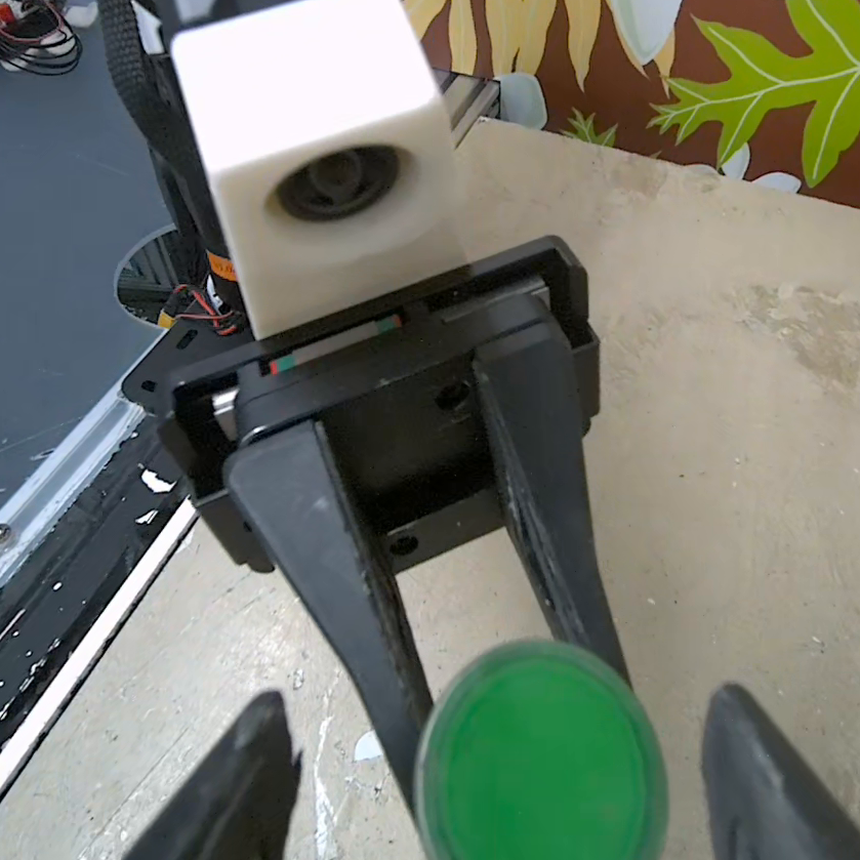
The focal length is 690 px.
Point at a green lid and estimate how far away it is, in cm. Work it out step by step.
Position in the image: (542, 785)
Endpoints: (417, 793), (666, 793)
Apparent size = 666 - 417 = 249 px
Real size ≈ 3.3 cm
Distance from the camera = focal length · real size / apparent size = 690 · 3.3 / 249 = 9.1 cm
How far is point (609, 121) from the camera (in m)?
0.622
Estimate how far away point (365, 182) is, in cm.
10.1
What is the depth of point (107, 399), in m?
0.393
